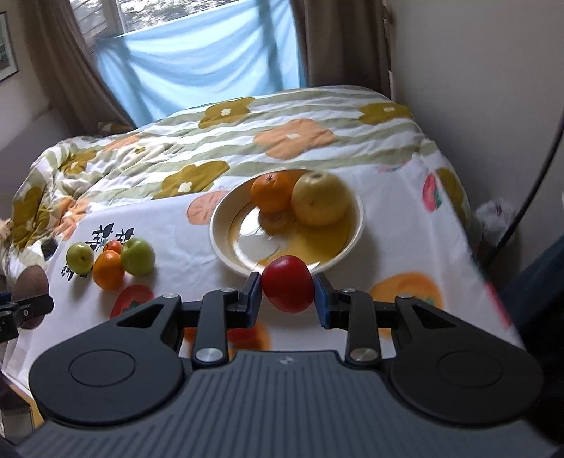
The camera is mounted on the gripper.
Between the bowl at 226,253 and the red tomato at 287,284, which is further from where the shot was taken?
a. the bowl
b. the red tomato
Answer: a.
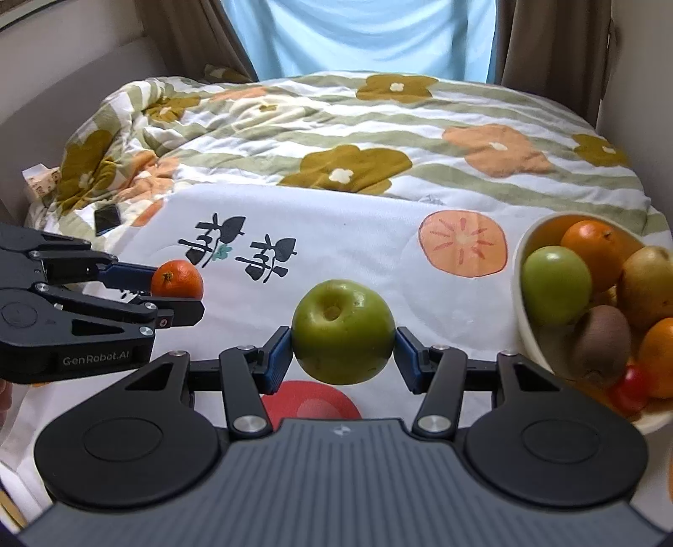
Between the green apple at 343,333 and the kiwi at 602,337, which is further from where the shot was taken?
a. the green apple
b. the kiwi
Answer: b.
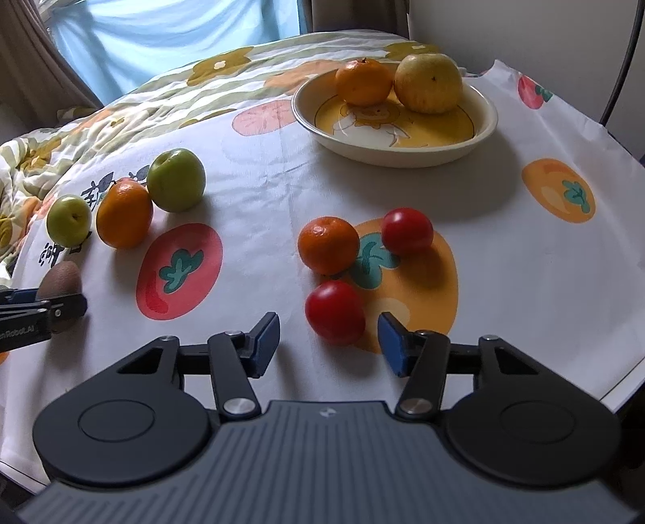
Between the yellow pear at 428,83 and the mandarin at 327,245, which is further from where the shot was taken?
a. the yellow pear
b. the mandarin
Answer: a.
